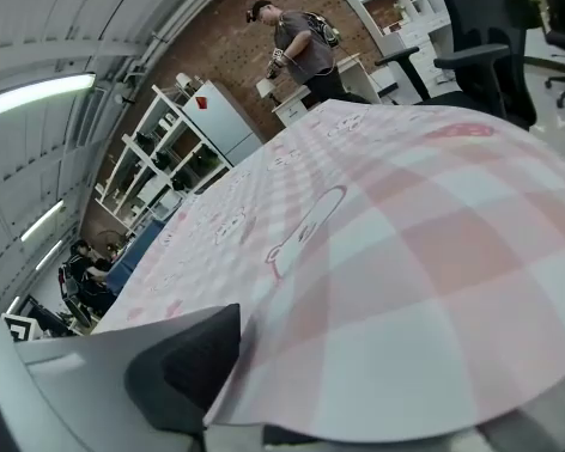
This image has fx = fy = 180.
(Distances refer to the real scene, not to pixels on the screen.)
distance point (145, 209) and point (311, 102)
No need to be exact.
I'd say 344 cm.
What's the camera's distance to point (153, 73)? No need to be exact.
Approximately 180 cm.
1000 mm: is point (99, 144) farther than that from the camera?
Yes.
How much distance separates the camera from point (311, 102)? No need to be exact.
Around 220 cm.
